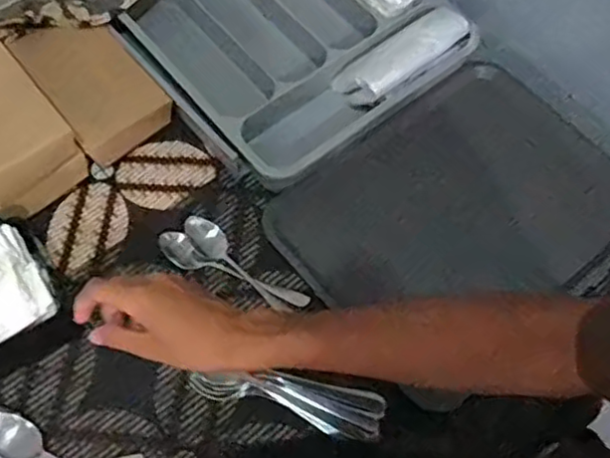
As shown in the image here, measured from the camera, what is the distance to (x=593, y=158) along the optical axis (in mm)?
746

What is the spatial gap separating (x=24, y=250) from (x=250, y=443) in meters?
0.278

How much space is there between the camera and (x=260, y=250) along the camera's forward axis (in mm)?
695

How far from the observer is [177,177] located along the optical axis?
74.0 centimetres

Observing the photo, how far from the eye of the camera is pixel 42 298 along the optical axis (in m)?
0.591

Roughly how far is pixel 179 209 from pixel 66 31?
0.821 feet

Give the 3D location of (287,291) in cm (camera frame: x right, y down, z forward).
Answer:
(-1.9, 6.5, 68.1)

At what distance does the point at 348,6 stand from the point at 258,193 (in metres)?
0.285

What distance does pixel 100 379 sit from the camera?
637 mm

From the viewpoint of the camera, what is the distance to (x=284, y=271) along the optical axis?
0.687 m

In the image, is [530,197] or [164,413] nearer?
[164,413]

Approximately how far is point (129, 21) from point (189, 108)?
5.35 inches

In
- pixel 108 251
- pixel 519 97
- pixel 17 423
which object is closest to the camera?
pixel 17 423

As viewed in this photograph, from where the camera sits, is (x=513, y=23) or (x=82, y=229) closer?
(x=82, y=229)

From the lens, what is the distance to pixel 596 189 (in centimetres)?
72.8

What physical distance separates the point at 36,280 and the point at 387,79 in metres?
0.418

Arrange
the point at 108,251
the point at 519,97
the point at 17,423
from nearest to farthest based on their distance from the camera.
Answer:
the point at 17,423, the point at 108,251, the point at 519,97

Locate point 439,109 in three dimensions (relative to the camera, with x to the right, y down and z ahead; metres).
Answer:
(0.155, -0.138, 0.755)

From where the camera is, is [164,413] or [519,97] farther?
[519,97]

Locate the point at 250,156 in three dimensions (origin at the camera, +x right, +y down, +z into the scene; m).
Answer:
(-0.058, -0.077, 0.697)

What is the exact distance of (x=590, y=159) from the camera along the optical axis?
29.35 inches

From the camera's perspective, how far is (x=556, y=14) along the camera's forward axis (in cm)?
76.8

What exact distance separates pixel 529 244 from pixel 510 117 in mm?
160
